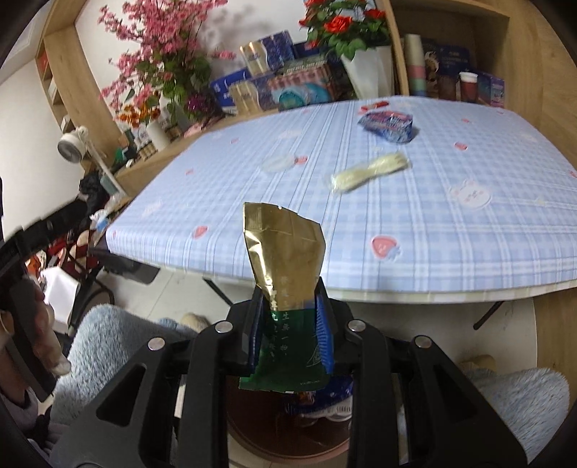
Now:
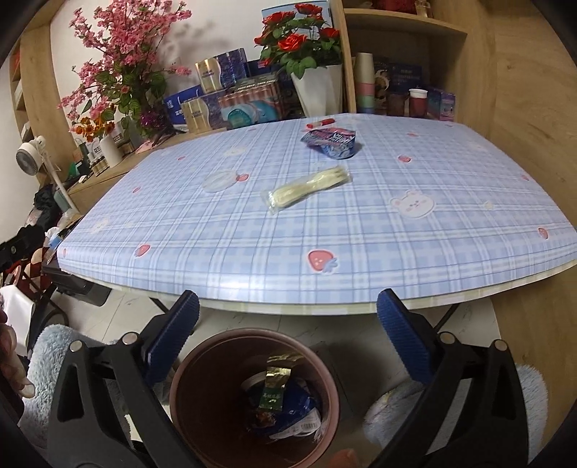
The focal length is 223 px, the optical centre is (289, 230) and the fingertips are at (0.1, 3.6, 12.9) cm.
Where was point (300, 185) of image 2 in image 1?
[361, 169]
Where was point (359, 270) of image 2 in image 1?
[421, 259]
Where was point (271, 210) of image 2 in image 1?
[333, 194]
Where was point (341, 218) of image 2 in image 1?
[403, 205]
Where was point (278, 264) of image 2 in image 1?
[341, 250]
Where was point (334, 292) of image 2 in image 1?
[396, 280]
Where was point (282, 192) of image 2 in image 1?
[344, 176]
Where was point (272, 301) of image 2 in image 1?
[334, 285]
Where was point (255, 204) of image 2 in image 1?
[316, 187]
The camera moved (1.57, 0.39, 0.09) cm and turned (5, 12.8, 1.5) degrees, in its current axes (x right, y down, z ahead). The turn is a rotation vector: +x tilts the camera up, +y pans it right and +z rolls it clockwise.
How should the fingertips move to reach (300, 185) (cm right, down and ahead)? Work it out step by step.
In image 1: (361, 169)
Lens distortion: small
Corrected for the turn = (361, 169) rotated by (-5, -12.8, -1.5) degrees = (307, 191)
Parallax in x = 307 - 300 = 7 px, too small to triangulate
Depth ≈ 30.2 cm
Right of the camera = (x - centre x) × depth / focal length = (300 - 289) × 30.2 / 223 = 1.5 cm
Down from the camera = (y - centre y) × depth / focal length = (185 - 230) × 30.2 / 223 = -6.1 cm
From the fingertips = (right, down, depth) - fingertips = (1.5, -6.1, 30.2) - (0.1, 3.6, 12.9) = (1.4, -9.7, 17.3) cm
Between the fingers? no
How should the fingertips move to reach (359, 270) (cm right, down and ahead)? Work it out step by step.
In image 1: (421, 259)
Lens distortion: too large to triangulate
Depth ≈ 20.7 cm
Right of the camera ≈ 6.9 cm
Down from the camera ≈ 3.8 cm
From the fingertips = (right, down, depth) - fingertips = (6.9, 3.8, 20.7) - (0.1, 3.6, 12.9) = (6.8, 0.2, 7.8) cm
Between the fingers? no
